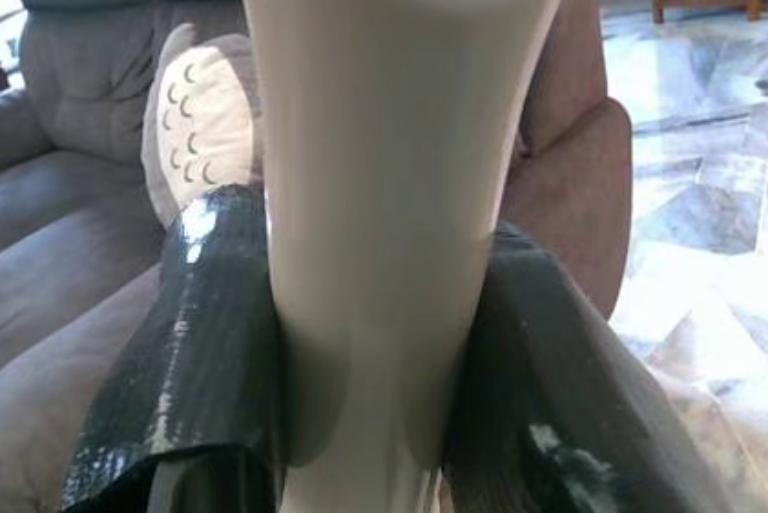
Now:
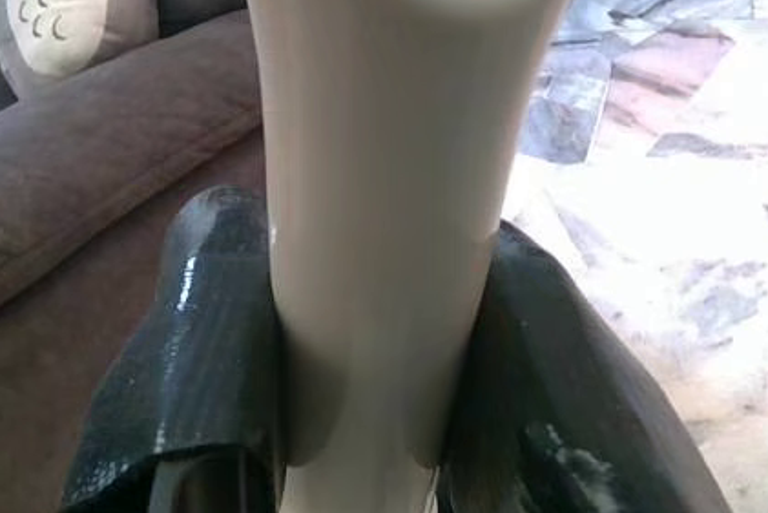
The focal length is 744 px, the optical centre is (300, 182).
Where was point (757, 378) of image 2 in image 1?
out of view
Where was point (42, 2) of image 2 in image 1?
[192, 149]
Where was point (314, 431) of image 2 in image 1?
on the gripper
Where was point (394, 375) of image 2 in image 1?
on the gripper
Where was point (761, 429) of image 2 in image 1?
out of view
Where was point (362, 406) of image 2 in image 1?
on the gripper
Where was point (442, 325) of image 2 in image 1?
on the gripper
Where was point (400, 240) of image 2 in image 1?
on the gripper
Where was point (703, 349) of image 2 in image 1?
out of view
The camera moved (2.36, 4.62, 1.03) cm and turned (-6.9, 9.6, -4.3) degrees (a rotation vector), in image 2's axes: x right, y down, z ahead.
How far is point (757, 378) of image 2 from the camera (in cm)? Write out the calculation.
Match in image 1: out of view, so can't triangulate
Depth by eye ≈ 96.8 cm
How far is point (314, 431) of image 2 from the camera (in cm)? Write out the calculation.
Match in image 1: it moves with the camera, so can't triangulate
Depth by eye ≈ 7.7 cm
